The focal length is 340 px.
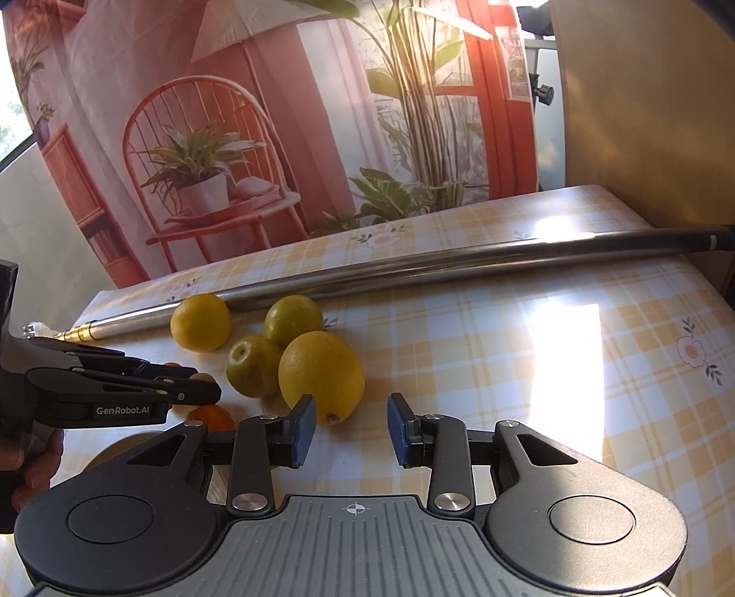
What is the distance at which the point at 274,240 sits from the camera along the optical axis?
78.1cm

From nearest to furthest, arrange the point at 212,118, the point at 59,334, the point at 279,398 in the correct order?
the point at 279,398 → the point at 59,334 → the point at 212,118

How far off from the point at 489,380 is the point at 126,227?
967mm

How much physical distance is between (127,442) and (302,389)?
16.2 centimetres

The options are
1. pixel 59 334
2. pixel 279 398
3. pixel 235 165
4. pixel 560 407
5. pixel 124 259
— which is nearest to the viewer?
pixel 560 407

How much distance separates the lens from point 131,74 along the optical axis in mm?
488

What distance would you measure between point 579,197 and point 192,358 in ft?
1.64

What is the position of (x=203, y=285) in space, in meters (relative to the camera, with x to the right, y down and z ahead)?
(-0.199, -0.050, 0.432)

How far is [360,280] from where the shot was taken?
0.30 metres

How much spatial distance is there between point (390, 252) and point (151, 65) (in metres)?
0.67

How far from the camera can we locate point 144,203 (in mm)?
734

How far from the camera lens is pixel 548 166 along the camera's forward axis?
1.835 ft

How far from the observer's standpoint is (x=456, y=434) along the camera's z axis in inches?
3.47

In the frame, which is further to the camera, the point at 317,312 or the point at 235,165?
the point at 235,165

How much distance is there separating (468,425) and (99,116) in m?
0.96

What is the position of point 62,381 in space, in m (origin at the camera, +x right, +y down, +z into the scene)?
(-0.142, 0.029, 0.123)

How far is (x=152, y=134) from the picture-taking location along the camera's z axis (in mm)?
599

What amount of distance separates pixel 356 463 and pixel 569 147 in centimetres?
51.7

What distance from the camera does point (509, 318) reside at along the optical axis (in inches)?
9.73

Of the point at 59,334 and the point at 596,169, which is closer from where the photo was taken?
the point at 596,169

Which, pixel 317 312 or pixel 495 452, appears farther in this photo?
pixel 317 312

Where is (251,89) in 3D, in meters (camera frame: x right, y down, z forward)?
(-0.194, -0.448, 0.532)

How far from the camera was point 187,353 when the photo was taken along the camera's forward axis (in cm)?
32.7
